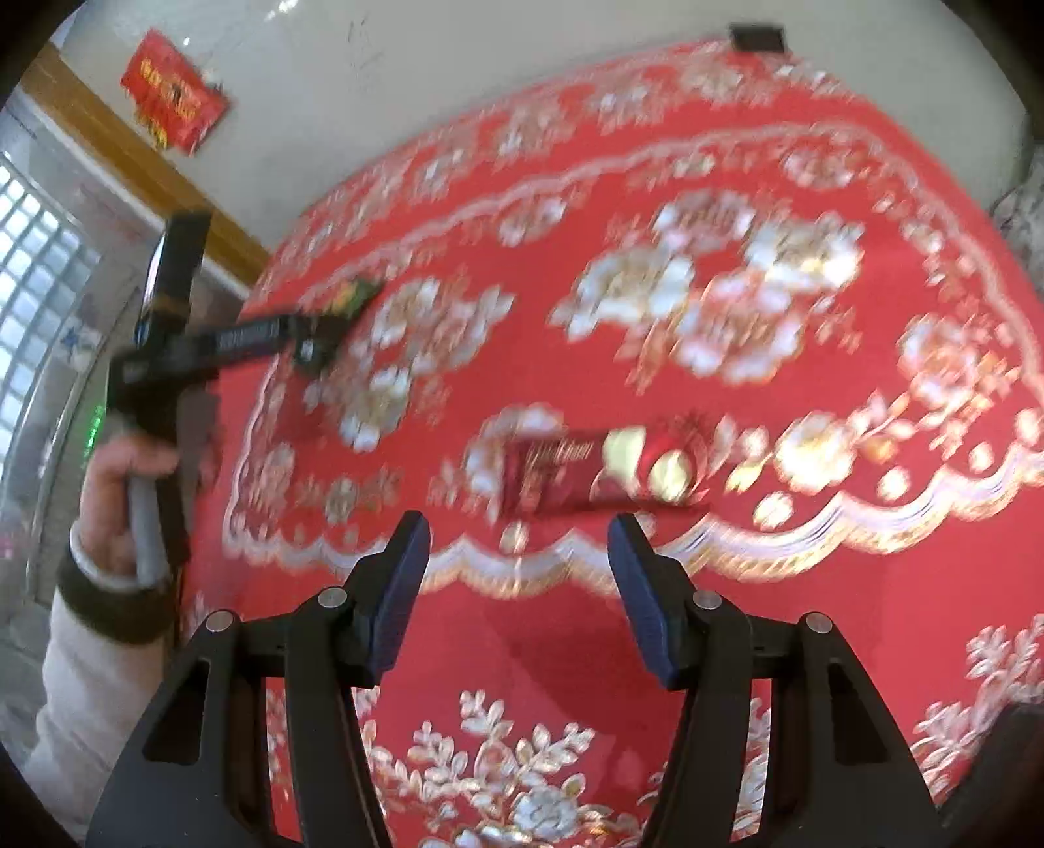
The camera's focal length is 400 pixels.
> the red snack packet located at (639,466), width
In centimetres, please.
I'd estimate 2.9 cm.
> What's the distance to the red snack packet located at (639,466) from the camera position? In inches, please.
5.4 in from the camera.
